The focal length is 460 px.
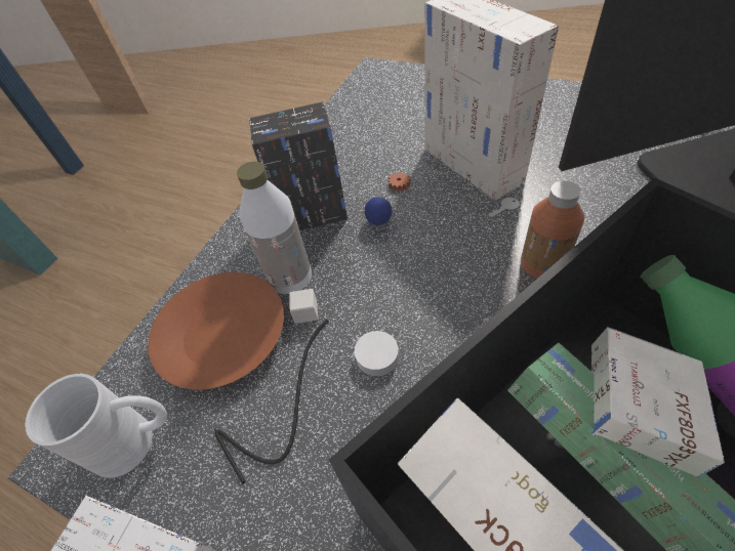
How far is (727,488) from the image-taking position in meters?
0.415

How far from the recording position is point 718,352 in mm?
364

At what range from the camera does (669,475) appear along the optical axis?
318mm

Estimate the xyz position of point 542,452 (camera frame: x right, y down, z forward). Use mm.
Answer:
(170, 172, 448)

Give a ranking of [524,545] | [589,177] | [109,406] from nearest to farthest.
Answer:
[524,545], [109,406], [589,177]

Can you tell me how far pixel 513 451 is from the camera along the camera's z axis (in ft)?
0.949

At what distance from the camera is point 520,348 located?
1.442 feet

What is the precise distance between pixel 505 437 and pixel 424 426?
128 millimetres

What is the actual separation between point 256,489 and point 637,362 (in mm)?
362

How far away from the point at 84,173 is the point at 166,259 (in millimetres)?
793

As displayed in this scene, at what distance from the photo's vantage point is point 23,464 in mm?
493

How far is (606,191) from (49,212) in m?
2.123

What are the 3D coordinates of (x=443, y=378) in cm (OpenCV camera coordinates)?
(5.5, 7.5, 33.6)

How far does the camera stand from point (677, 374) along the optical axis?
0.351m

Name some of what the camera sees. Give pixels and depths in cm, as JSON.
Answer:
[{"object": "key", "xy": [505, 206], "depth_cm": 66.1}, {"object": "mug", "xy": [105, 432], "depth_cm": 42.5}, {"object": "box", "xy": [484, 87], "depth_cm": 58.0}, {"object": "bottle", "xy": [553, 228], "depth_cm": 51.6}]

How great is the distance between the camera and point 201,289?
1.985 ft

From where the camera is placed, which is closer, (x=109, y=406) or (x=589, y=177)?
(x=109, y=406)

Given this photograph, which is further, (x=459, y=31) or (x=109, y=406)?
(x=459, y=31)
